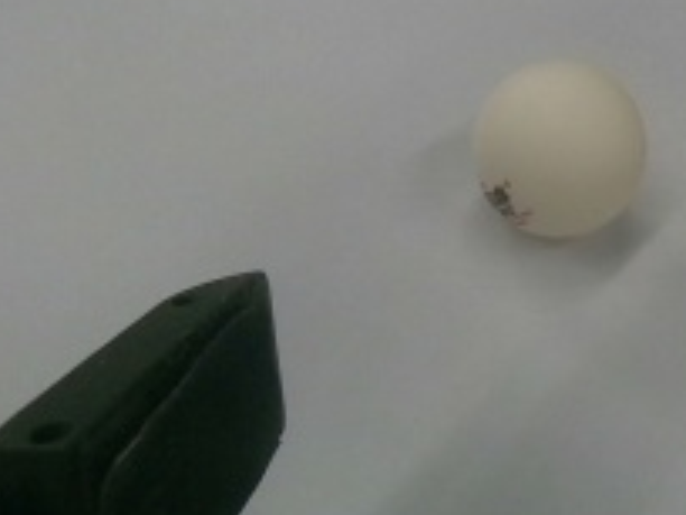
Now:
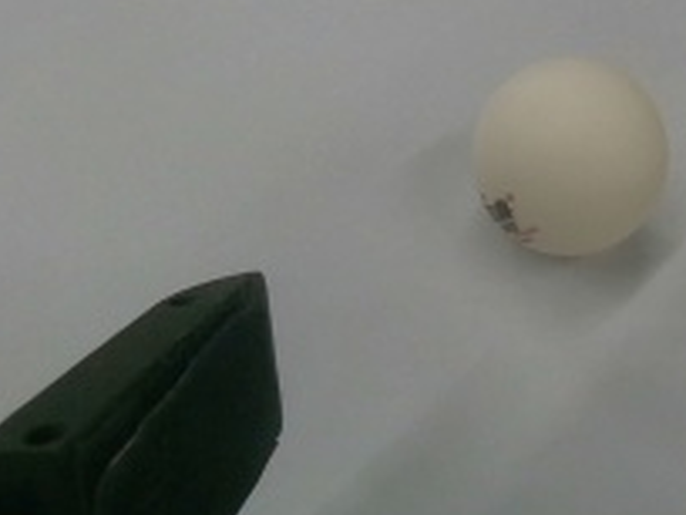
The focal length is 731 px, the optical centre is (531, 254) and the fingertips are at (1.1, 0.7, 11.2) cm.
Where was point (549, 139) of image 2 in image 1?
[541, 132]
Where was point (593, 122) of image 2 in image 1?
[580, 119]
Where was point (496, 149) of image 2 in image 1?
[493, 144]
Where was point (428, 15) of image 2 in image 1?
[426, 25]
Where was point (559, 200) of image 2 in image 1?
[551, 186]
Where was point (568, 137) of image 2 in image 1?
[558, 130]
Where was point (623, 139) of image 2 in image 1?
[608, 134]
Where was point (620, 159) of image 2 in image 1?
[605, 151]
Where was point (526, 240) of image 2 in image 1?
[521, 223]
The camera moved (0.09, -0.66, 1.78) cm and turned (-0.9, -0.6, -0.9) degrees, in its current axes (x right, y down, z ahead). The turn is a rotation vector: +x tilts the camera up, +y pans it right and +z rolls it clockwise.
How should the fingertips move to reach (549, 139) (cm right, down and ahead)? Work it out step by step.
Same point in image 1: (541, 132)
Lens distortion: small
With the camera's turn undone = (541, 132) rotated by (0.9, 0.6, 0.9) degrees = (551, 120)
Shift in y = 120 - 139 = -19 px
Pixels from centre = 120 - 254 = -134 px
Depth = (focal length * move down - pixels from centre * move ahead) / shift = (731 * (-0.66) - (-134) * 1.78) / (-19) = (-482.46 - (-238.52)) / (-19) = -243.94 / (-19) = 12.8 cm
Right of the camera = (x - centre x) * depth / focal length = (549 - 531) * 12.8 / 731 = 0.3 cm
Down from the camera = (y - centre y) * depth / focal length = (139 - 254) * 12.8 / 731 = -2.0 cm
From the fingertips = (right, down, depth) - fingertips = (0.3, -2.0, 12.8) - (1.1, 0.7, 11.2) = (-0.8, -2.7, 1.6) cm
Between the fingers? no
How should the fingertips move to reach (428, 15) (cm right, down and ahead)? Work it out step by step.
Same point in image 1: (426, 25)
Lens distortion: small
With the camera's turn undone = (426, 25) rotated by (0.9, 0.6, 0.9) degrees = (437, 11)
Shift in x = 437 - 428 = 9 px, too small to triangulate
Depth: about 20.9 cm
Right of the camera = (x - centre x) * depth / focal length = (428 - 531) * 20.9 / 731 = -2.9 cm
Down from the camera = (y - centre y) * depth / focal length = (15 - 254) * 20.9 / 731 = -6.8 cm
From the fingertips = (right, down, depth) - fingertips = (-2.9, -6.8, 20.9) - (1.1, 0.7, 11.2) = (-4.0, -7.5, 9.7) cm
Between the fingers? no
